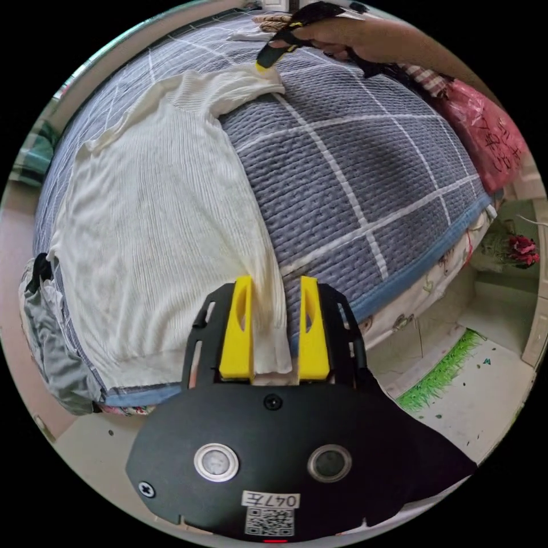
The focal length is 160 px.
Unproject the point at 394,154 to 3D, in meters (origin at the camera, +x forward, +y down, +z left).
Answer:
(0.163, -0.194, -0.185)

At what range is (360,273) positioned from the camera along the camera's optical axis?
0.614 feet

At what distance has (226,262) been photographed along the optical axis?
0.179 meters

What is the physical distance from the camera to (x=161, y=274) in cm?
17.8

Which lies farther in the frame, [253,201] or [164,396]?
[164,396]

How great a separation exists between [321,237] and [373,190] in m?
0.105

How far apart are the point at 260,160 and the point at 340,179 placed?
0.104m

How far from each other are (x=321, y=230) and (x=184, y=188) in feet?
0.614

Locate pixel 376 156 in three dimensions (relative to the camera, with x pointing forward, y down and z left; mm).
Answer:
(166, -178, -147)

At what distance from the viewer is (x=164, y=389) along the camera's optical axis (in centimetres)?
20.1

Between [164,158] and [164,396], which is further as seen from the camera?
[164,396]

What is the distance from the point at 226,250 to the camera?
0.178 metres

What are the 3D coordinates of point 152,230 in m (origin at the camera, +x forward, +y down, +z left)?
(0.176, -0.065, 0.169)

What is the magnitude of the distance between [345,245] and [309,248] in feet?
0.151

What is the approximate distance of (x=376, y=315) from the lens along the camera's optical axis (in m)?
0.199

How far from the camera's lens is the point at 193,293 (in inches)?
7.06

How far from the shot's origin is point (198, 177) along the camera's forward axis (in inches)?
6.81

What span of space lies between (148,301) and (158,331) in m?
0.044

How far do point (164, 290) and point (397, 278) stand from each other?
31.4 cm

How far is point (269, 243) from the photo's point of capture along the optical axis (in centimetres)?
17.7
